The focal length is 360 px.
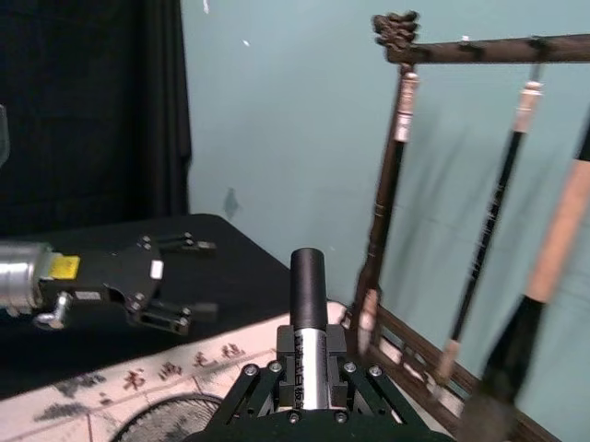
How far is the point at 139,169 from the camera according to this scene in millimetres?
929

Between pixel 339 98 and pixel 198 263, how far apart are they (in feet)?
1.183

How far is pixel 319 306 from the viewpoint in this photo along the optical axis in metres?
0.165

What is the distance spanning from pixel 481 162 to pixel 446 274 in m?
0.128

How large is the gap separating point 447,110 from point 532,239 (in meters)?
0.153

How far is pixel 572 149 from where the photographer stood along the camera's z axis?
0.296 meters

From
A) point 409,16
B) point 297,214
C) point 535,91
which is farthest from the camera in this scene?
point 297,214

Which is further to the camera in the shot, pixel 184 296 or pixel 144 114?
pixel 144 114

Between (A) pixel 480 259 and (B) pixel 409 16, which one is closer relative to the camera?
(A) pixel 480 259

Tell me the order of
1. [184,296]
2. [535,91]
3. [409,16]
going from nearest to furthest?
[535,91] < [409,16] < [184,296]

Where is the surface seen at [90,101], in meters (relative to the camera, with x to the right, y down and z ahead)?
(-0.453, -0.268, 0.808)

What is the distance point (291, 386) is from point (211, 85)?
2.583 ft

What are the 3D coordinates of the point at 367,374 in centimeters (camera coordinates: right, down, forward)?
(2.9, 6.0, 14.0)

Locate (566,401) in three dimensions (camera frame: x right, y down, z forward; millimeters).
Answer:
(246, 163, 324)

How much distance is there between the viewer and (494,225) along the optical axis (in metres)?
0.236

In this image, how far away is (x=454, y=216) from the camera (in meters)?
0.389

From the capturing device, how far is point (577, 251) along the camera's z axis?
0.303 meters

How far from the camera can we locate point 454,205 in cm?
38.7

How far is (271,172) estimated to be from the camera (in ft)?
2.192

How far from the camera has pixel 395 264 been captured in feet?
1.519

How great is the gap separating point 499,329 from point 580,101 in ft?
0.721

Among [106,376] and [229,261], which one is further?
[229,261]

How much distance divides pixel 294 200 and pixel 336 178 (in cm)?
11.2
